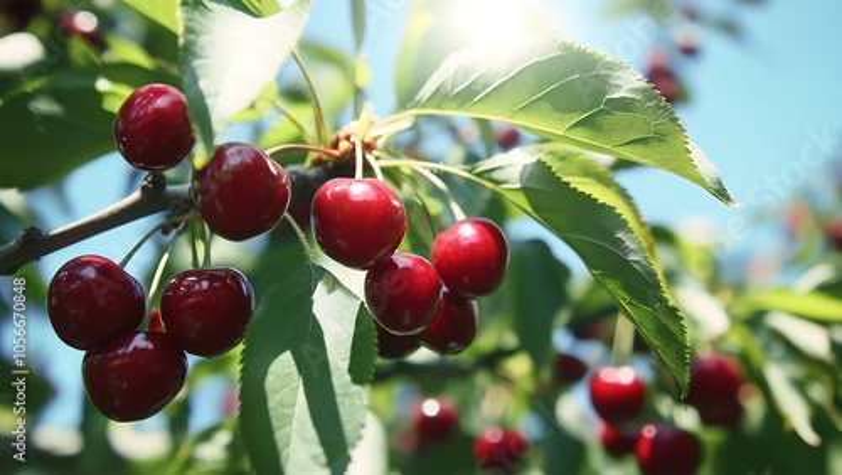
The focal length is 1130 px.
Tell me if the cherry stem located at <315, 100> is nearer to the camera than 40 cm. yep
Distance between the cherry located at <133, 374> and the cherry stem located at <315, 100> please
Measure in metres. 0.081 m
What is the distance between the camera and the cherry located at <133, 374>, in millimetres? 225 mm
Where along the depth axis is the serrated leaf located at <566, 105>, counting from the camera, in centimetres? 23.8 cm
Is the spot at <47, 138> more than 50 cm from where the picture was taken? nope
